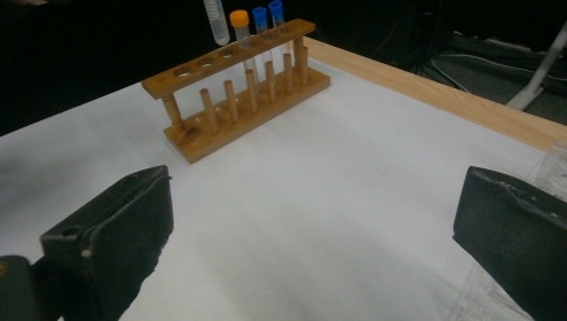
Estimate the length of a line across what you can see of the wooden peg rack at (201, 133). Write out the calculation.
Real size: about 19.8 cm
Edge pixels: (172, 119), (306, 56)
Size in pixels = sqrt((306 - 172)^2 + (119 - 56)^2) = 148 px
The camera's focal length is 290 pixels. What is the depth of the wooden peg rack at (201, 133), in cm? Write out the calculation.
Distance from the camera = focal length * real size / size in pixels = 290 * 19.8 / 148 = 38.8 cm
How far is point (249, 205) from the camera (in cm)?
29.4
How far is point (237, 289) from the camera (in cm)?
23.5
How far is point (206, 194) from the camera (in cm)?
30.8
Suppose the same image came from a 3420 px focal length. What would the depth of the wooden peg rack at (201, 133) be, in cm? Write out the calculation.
Distance from the camera = focal length * real size / size in pixels = 3420 * 19.8 / 148 = 457.5 cm
